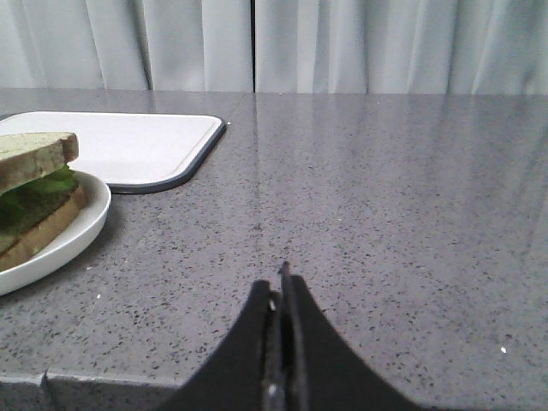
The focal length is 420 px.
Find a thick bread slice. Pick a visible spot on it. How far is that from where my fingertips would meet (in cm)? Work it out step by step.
Where the fingertips would meet: at (282, 311), depth ≈ 11.7 cm
Thick bread slice: at (50, 227), depth ≈ 30.1 cm
Ahead = object depth - fingertip depth = 30.1 - 11.7 = 18.4 cm
Right of the fingertips ≈ -16.0 cm
Down from the fingertips ≈ -0.9 cm
Straight-line distance = √(ahead² + right² + down²) = √(18.4² + (-16.0)² + (-0.9)²) = 24.4 cm
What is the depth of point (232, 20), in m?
0.708
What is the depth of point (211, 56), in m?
0.741
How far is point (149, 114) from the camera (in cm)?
60.0
